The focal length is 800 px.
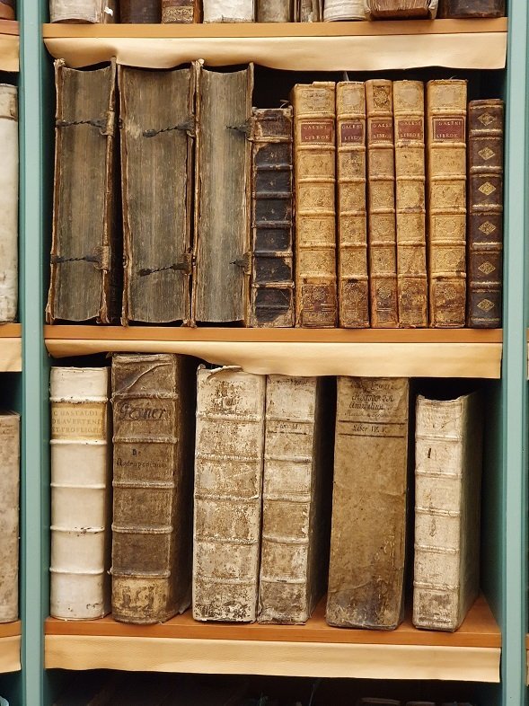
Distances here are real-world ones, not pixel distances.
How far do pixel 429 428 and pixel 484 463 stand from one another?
0.23 metres

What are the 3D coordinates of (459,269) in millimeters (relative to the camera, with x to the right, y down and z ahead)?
(280, -121, 1154)

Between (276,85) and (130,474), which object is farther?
(276,85)

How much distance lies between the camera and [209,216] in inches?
46.6

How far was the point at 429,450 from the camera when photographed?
115cm

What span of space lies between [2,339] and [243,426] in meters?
0.38

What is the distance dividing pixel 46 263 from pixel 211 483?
0.41 m

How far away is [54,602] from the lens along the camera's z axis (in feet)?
3.95

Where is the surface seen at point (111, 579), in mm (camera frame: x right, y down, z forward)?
(-232, 345, 1219)

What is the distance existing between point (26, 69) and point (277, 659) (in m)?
0.94

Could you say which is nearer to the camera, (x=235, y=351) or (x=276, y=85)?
(x=235, y=351)

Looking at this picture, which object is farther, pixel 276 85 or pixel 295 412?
pixel 276 85

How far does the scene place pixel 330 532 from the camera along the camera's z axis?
122cm

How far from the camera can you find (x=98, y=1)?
1.19 meters

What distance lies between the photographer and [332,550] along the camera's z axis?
3.85 feet

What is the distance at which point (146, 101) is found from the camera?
3.90 feet

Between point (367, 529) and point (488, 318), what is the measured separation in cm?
35

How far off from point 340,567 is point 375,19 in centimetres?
79

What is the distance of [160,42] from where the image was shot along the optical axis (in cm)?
117

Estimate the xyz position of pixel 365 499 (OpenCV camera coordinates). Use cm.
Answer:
(15, 21, 116)

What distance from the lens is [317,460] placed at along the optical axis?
1.21 metres
